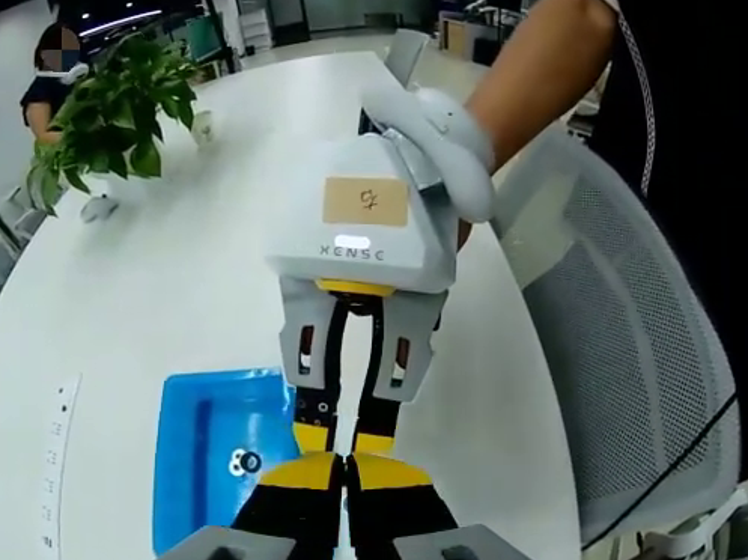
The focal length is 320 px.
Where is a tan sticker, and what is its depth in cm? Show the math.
Pixel: (374, 202)
Edge pixels: (324, 200), (407, 203)
Size in pixels = sqrt((407 - 324)^2 + (203 - 200)^2) = 83 px
Physical size: about 2.5 cm
Distance from the camera = focal length * physical size / size in pixels = 320 * 2.5 / 83 = 9.6 cm
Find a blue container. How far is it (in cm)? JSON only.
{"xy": [223, 420], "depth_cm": 27.7}
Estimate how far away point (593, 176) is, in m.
0.244
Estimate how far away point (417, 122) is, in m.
0.085
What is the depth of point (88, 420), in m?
0.284
